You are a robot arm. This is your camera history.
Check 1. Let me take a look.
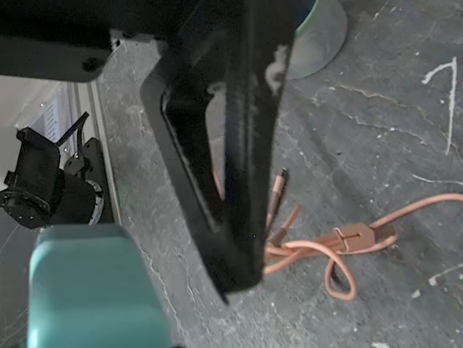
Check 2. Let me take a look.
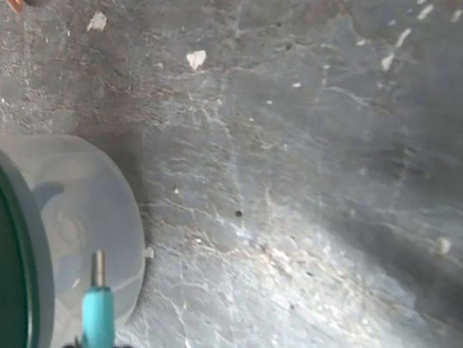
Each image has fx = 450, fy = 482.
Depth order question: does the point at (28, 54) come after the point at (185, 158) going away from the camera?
Yes.
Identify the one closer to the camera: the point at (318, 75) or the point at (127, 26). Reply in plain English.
In the depth comparison of the point at (318, 75) and the point at (127, 26), the closer one is the point at (318, 75).
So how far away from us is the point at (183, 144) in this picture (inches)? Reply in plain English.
The point at (183, 144) appears at a camera distance of 6.4 inches.
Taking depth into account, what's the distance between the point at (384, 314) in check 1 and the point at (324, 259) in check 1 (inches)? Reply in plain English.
As the crow flies, the point at (384, 314) in check 1 to the point at (324, 259) in check 1 is 2.0 inches.
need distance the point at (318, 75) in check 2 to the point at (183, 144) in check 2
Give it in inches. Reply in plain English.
The point at (318, 75) in check 2 and the point at (183, 144) in check 2 sit about 2.0 inches from each other.
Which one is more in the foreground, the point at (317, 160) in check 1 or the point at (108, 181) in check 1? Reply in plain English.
Between the point at (317, 160) in check 1 and the point at (108, 181) in check 1, the lens is nearest to the point at (317, 160) in check 1.
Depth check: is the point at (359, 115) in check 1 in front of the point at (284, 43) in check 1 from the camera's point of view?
No.
